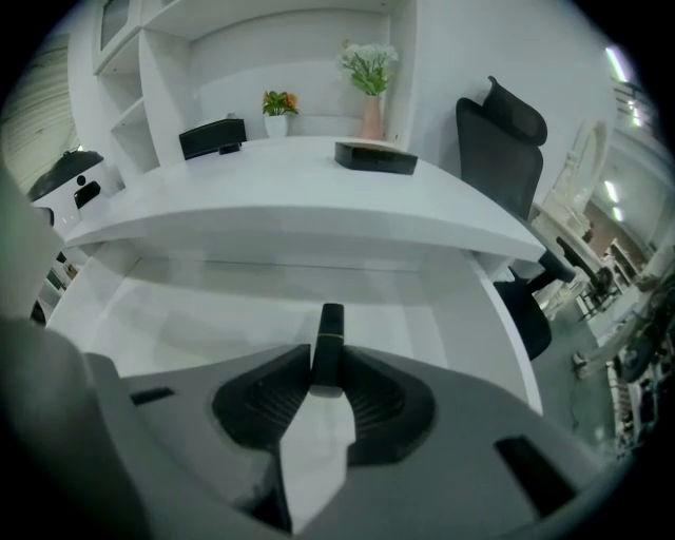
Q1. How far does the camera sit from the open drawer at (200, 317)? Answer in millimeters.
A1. Around 153 mm.

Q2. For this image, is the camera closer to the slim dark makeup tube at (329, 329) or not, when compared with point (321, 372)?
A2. No.

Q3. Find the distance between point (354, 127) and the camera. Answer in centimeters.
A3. Around 43.4 cm.

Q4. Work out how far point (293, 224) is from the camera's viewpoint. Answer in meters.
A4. Around 0.071 m.

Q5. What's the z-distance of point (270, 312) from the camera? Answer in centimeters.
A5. Around 16.6 cm.

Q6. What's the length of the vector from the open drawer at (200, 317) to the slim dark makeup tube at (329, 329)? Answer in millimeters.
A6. Around 152 mm.

